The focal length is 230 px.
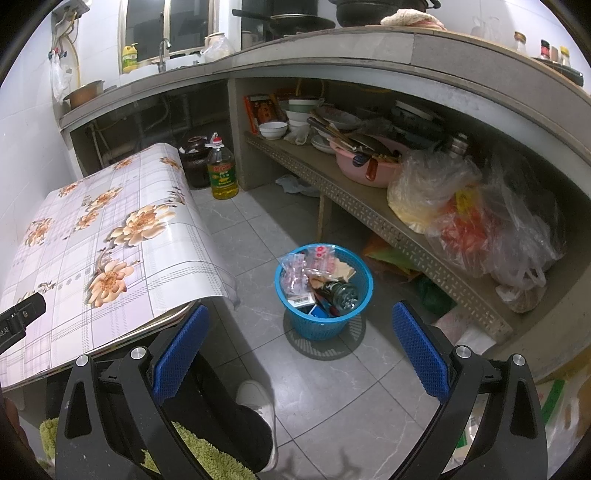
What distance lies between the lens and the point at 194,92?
111.8 cm

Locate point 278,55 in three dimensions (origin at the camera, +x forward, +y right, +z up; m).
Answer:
(0.444, -0.060, 0.490)

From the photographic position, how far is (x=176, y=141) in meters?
1.274

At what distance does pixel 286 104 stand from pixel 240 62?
1.478 feet

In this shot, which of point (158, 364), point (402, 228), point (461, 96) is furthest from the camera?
point (402, 228)

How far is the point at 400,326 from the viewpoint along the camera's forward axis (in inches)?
3.91

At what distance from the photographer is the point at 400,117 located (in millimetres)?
640

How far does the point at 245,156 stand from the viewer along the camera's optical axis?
1131 millimetres

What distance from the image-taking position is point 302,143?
32.87 inches

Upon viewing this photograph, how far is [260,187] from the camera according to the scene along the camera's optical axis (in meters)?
1.312

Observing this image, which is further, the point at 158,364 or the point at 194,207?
the point at 194,207

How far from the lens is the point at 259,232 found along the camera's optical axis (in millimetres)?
1020

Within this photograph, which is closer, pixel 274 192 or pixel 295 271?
pixel 295 271

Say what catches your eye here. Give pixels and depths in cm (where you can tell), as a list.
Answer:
- blue plastic basket (355, 314): 48.9 cm
- low concrete shelf (369, 207): 54.9 cm
- pink basin (349, 168)
- oil bottle (222, 174): 112.3 cm

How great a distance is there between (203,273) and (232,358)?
1.566 feet

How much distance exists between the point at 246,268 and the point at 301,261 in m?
0.361

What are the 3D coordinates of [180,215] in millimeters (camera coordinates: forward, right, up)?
(338, -201, 45)

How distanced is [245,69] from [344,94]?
20.47 inches
